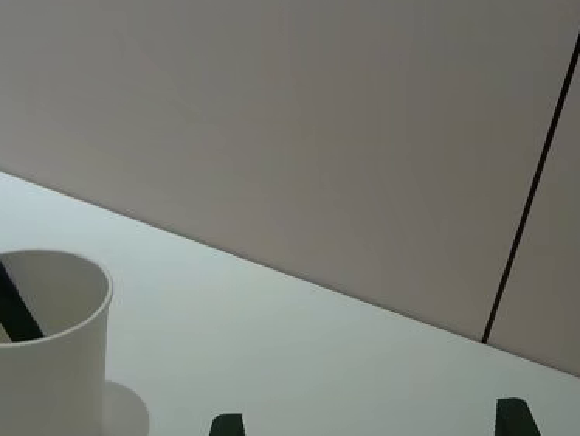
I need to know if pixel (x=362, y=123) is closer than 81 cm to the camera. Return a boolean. true
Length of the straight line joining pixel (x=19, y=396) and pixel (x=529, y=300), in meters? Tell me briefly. The estimated distance from pixel (x=529, y=300) to pixel (x=19, y=396) is 0.366 m.
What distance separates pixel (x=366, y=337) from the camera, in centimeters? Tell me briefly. Looking through the camera, pixel (x=366, y=337) is about 50.9 cm away.
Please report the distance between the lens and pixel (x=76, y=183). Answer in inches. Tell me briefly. The distance from the camera to pixel (x=76, y=183) is 25.7 in.
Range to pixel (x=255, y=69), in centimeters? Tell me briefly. The z-distance from the camera to pixel (x=255, y=69) is 50.5 cm.
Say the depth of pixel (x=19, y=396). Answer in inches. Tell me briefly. Looking through the camera, pixel (x=19, y=396) is about 12.7 in away.
